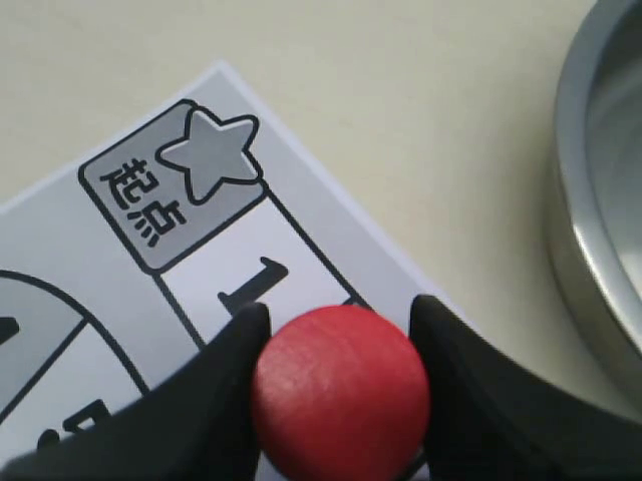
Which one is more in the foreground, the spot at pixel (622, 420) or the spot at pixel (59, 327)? the spot at pixel (622, 420)
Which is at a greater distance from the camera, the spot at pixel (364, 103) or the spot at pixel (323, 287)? the spot at pixel (364, 103)
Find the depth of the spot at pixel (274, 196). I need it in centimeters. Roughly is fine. roughly 17 centimeters
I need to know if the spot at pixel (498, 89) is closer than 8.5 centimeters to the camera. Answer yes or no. no
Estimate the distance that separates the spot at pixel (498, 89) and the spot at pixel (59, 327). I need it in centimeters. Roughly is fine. roughly 17 centimeters
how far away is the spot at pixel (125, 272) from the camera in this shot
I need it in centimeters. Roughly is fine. roughly 16 centimeters
